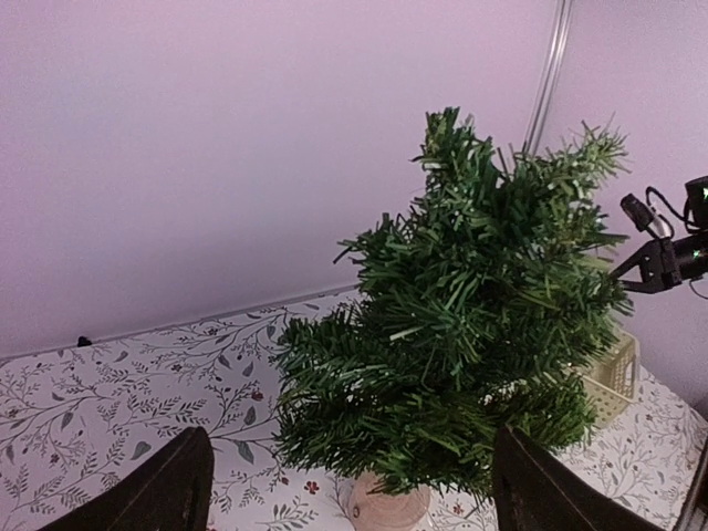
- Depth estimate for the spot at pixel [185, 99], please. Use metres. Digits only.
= 0.423
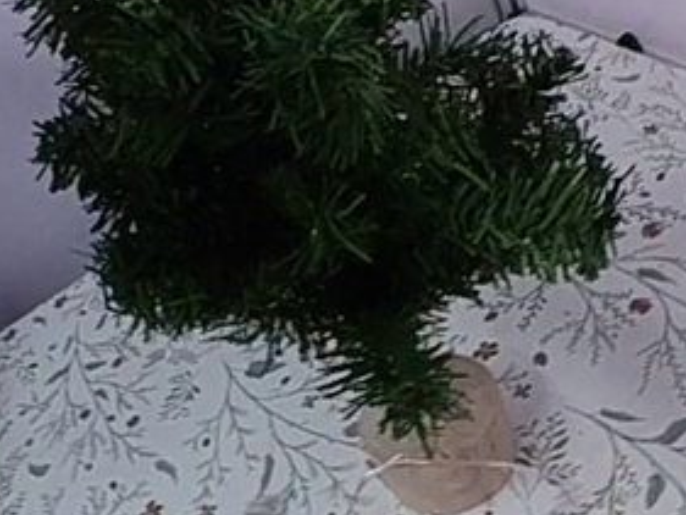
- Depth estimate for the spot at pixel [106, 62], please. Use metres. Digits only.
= 0.254
